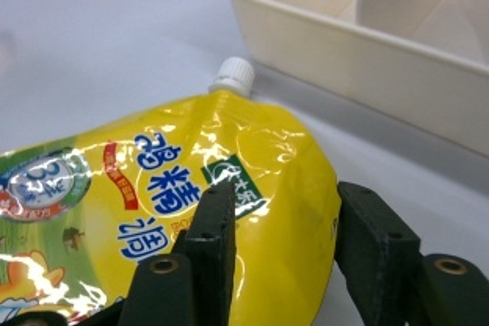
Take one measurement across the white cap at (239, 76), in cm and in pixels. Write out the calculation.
Actual span ≈ 1.8 cm
Edges: (219, 73), (253, 78)
Apparent span = sqrt((253 - 219)^2 + (78 - 73)^2) = 34 px
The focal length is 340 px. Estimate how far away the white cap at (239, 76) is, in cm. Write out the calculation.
Depth = focal length * actual span / apparent span = 340 * 1.8 / 34 = 18.0 cm
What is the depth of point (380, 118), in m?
0.175
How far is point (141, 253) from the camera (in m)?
0.144
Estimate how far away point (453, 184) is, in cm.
15.0
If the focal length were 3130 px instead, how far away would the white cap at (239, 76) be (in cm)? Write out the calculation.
Depth = focal length * actual span / apparent span = 3130 * 1.8 / 34 = 165.7 cm
